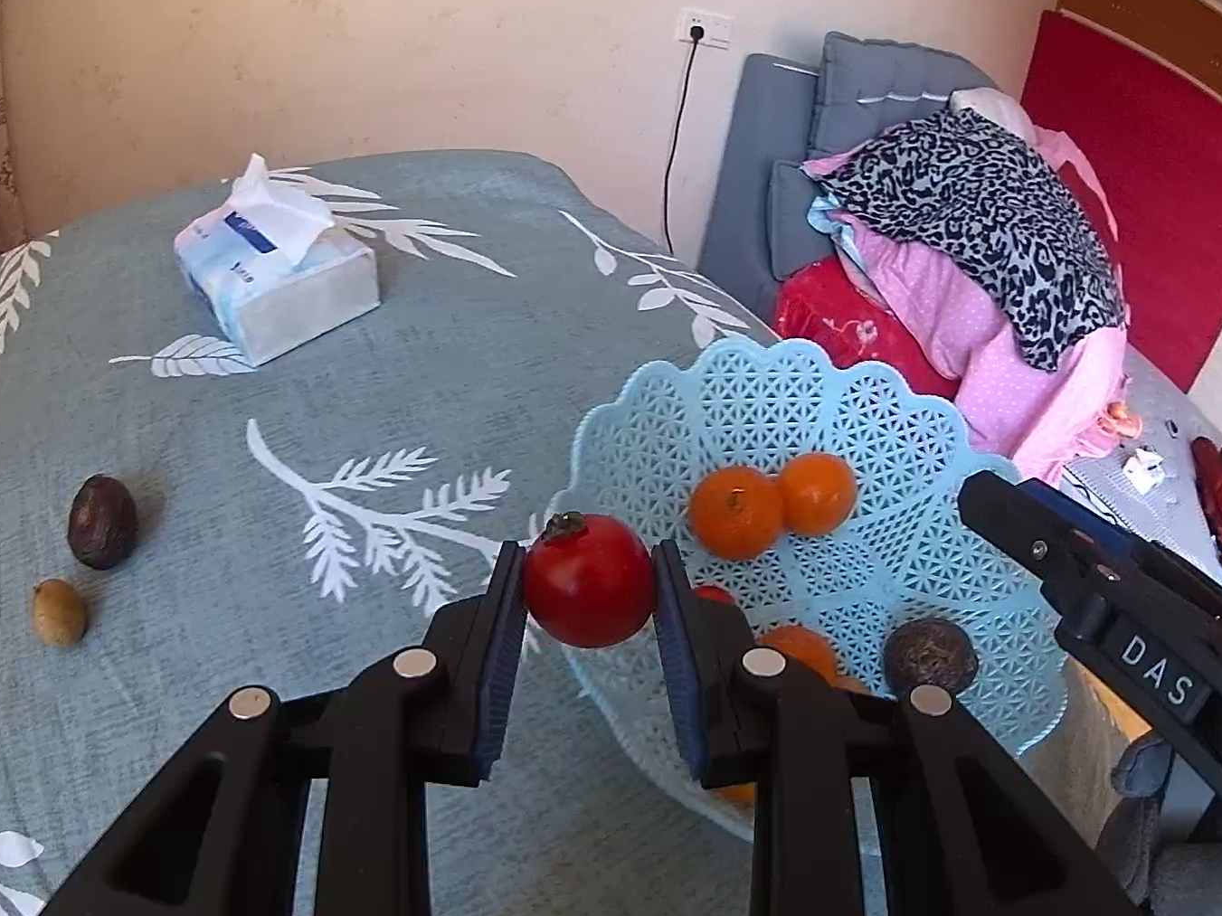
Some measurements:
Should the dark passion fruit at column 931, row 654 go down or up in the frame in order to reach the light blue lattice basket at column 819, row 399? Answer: up
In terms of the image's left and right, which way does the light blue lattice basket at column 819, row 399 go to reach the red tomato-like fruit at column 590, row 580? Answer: left
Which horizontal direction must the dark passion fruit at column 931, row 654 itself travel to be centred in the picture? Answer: left
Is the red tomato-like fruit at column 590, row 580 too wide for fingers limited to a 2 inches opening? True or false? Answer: false
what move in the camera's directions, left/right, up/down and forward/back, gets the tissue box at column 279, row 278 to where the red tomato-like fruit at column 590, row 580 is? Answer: right by 6.4 inches, down by 4.1 inches, back by 5.7 inches
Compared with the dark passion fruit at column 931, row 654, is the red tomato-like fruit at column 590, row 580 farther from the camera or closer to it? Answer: closer
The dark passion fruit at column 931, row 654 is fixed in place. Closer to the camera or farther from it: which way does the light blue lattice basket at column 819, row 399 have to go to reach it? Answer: closer
